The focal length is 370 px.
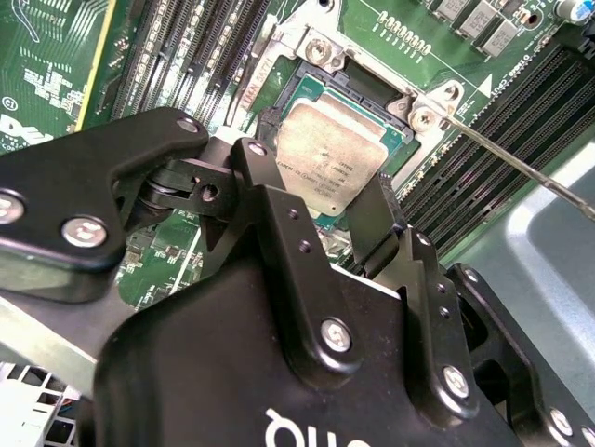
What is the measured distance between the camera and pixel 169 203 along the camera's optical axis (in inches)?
4.10

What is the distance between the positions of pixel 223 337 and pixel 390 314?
0.045 meters

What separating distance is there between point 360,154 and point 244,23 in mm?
61

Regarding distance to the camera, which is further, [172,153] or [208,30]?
[208,30]

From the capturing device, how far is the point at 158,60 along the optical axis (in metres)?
0.125

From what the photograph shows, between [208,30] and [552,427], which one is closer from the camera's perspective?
[552,427]

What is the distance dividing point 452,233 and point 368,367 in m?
0.122

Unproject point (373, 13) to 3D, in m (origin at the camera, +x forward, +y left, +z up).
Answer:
(0.121, -0.026, 0.069)

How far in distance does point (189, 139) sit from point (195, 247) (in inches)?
3.45

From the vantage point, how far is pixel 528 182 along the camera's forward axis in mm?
163

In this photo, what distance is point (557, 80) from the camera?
13.1 cm

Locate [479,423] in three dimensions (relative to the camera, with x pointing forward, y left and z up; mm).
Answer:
(77, -39, -42)

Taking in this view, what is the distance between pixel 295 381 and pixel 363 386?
14mm

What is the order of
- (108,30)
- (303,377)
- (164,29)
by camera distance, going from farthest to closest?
(164,29) → (108,30) → (303,377)

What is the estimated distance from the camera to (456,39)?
12.6cm

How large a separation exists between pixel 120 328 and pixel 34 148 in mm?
40

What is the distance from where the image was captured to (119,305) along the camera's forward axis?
68 millimetres

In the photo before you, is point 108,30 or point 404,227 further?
point 404,227

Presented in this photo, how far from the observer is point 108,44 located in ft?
0.325

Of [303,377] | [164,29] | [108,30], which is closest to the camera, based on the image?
[303,377]

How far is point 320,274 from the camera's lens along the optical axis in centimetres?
7.8

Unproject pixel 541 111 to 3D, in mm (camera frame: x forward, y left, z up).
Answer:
(140, -94, 42)

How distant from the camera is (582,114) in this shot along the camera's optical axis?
0.458ft
